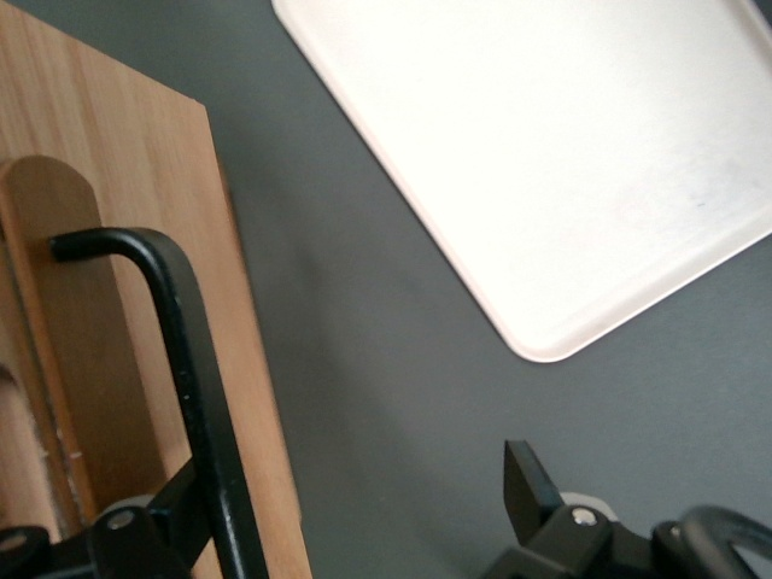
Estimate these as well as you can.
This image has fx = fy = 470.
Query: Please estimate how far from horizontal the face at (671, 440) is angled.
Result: 0°
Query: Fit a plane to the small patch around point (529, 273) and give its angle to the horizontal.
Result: 0°
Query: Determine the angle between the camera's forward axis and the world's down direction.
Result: 13°
